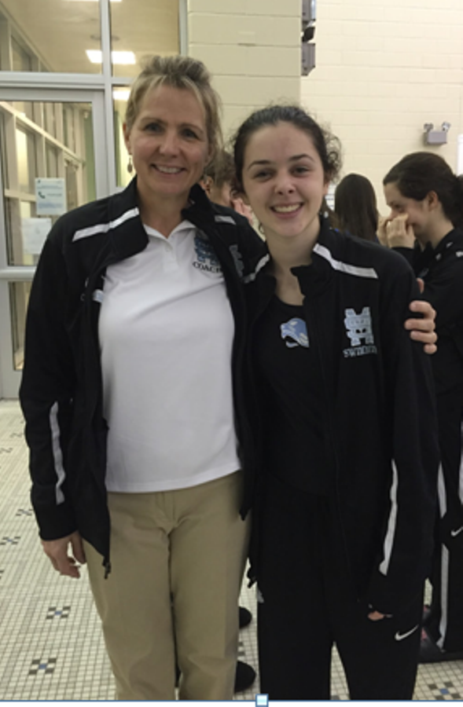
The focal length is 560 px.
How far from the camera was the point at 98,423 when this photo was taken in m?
1.15

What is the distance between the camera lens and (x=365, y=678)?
1184 millimetres

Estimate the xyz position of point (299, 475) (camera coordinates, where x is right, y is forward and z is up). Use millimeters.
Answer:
(145, 1195, -262)

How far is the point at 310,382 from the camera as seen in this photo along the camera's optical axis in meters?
1.16

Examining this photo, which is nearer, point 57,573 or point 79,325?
point 79,325

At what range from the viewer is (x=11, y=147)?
4359 millimetres

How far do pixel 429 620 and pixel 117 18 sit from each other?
4.25 m

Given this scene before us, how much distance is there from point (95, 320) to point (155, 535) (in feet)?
1.59

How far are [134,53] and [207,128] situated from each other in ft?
11.1

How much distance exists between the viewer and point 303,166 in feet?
3.91

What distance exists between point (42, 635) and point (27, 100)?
3777 millimetres

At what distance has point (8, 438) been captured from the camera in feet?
12.4

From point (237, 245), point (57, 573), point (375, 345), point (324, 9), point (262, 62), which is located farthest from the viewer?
point (324, 9)

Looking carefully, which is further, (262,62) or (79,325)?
(262,62)

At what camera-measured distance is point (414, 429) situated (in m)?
1.10

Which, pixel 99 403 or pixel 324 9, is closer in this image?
pixel 99 403

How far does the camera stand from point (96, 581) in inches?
49.8

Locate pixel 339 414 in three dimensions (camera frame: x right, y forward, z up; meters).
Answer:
(0.22, 1.14, -0.12)

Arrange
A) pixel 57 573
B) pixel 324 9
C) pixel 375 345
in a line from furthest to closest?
pixel 324 9 > pixel 57 573 > pixel 375 345

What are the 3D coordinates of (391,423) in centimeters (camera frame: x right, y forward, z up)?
(33, 116, -15)

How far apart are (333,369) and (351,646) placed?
60 centimetres

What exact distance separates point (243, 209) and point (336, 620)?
1445 mm

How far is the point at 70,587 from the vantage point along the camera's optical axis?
226 centimetres
